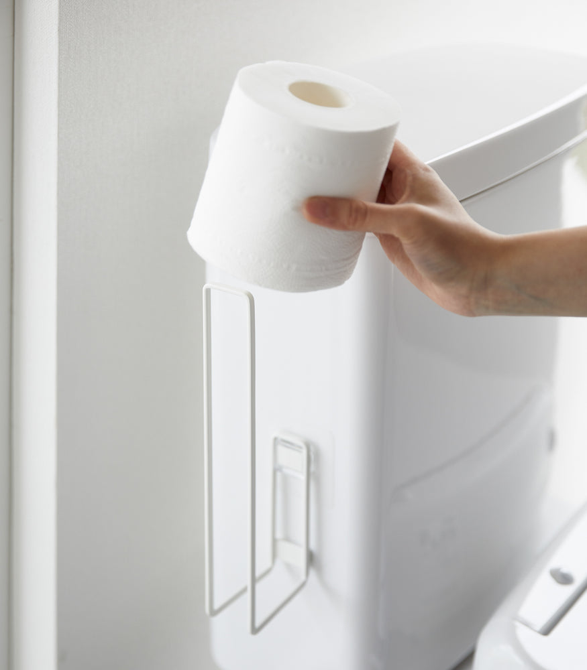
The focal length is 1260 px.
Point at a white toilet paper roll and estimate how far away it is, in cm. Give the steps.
Location: (286, 169)
Endpoints: (246, 280), (333, 73)
Apparent size = sqrt((333 - 246)^2 + (280 - 73)^2) = 225 px
True size ≈ 12.6 cm
Depth = focal length * true size / apparent size = 1260 * 12.6 / 225 = 70.6 cm
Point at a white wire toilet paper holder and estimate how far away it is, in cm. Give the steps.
Location: (283, 463)
Endpoints: (229, 286), (264, 626)
Apparent size = sqrt((264 - 229)^2 + (626 - 286)^2) = 342 px
True size ≈ 25.4 cm
Depth = focal length * true size / apparent size = 1260 * 25.4 / 342 = 93.6 cm
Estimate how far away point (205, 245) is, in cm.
74.1
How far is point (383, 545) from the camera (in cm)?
91.7
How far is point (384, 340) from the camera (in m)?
0.861
